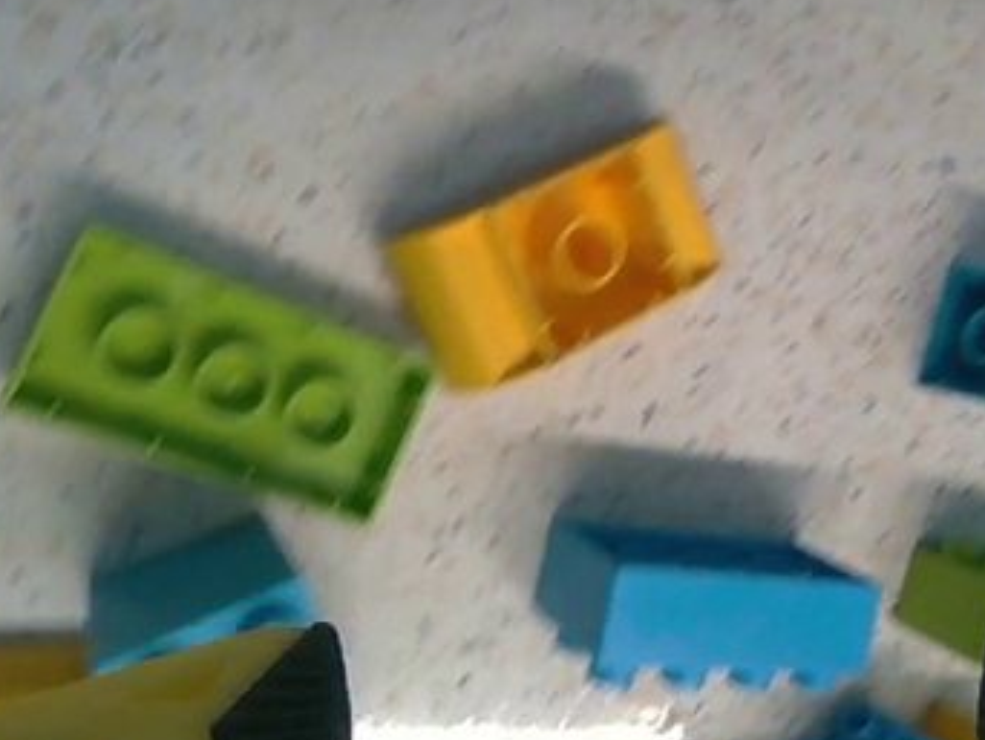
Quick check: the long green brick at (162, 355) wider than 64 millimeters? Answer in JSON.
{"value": false}
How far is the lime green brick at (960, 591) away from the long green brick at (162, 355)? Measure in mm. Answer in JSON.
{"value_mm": 181}
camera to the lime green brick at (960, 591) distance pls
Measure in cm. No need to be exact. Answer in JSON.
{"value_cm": 26}
